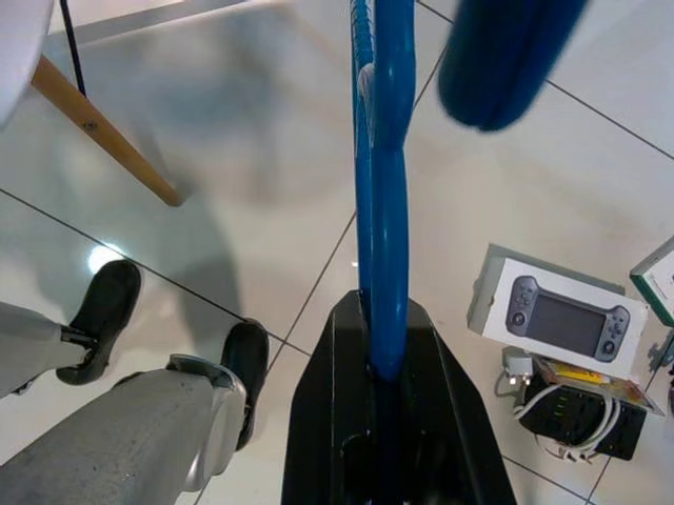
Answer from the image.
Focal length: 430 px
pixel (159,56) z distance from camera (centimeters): 60.5
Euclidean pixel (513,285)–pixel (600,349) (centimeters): 15.9
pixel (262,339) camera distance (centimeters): 61.5
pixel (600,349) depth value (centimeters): 61.7
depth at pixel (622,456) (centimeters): 63.8
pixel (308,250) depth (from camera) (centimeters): 63.8
